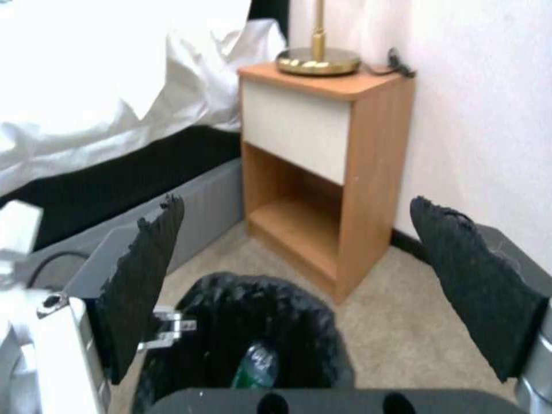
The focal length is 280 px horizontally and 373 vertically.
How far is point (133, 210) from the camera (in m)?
0.762
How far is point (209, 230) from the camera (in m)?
0.942
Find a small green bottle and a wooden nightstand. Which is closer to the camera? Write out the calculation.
Small green bottle: at (256, 364), depth ≈ 44.5 cm
Wooden nightstand: at (327, 173), depth ≈ 68.5 cm
Depths: 44.5 < 68.5
Closer to the camera: small green bottle
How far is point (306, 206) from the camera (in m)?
1.017
